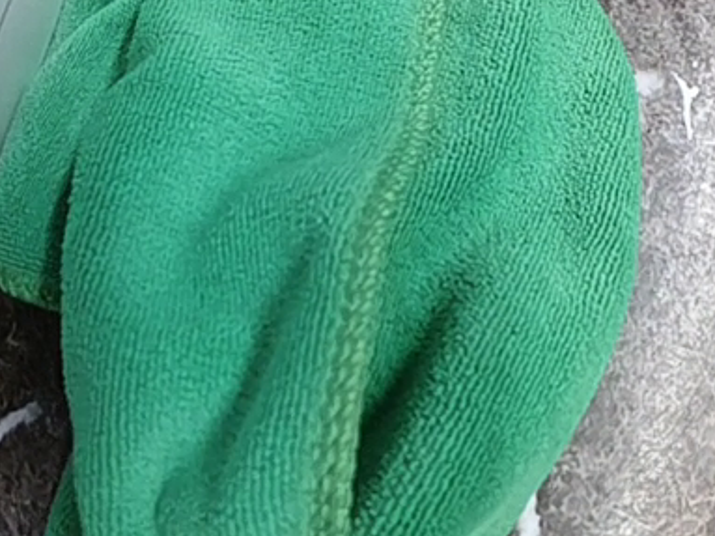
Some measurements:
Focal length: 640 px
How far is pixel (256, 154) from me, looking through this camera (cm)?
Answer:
11.6 centimeters.
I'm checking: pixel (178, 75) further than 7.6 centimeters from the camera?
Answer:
Yes.
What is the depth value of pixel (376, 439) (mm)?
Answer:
95 millimeters.
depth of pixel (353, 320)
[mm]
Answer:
95 millimeters.
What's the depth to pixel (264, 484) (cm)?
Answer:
9.0 centimeters.
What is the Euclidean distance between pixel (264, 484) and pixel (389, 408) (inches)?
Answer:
0.9 inches.
